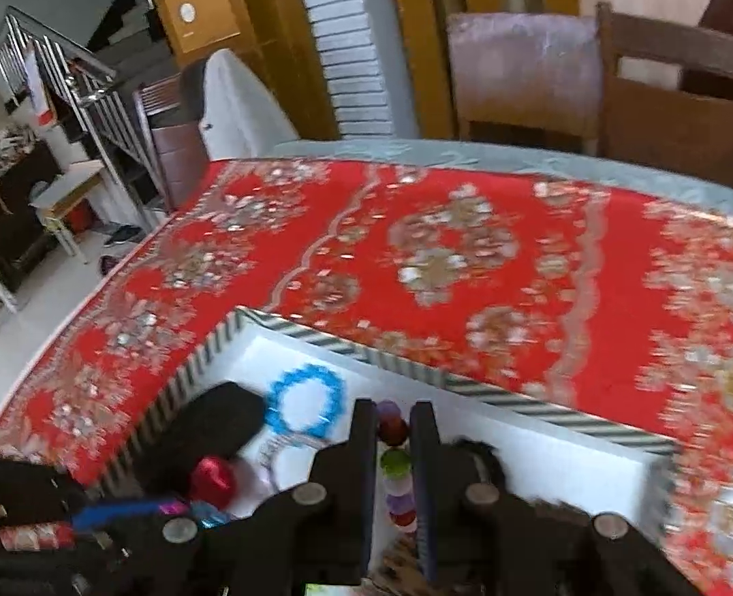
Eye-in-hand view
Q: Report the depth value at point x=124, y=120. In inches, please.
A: 73.6 in
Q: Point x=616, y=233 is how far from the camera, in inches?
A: 13.6 in
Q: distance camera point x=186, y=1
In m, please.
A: 0.940 m
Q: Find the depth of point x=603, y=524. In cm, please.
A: 6.3 cm
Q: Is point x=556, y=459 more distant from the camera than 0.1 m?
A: Yes
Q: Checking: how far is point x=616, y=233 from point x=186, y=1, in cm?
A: 129.7 cm
